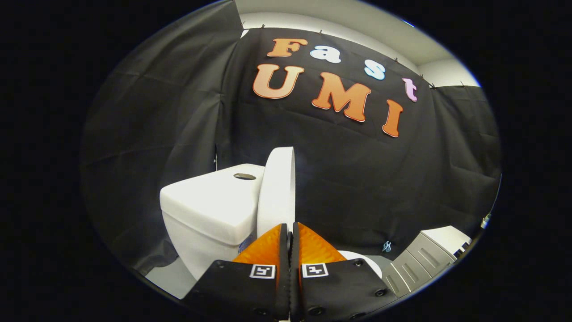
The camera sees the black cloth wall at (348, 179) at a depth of 1029 millimetres.
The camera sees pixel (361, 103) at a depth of 910 millimetres.
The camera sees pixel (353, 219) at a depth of 1078 millimetres.
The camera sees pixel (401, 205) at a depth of 991 millimetres.
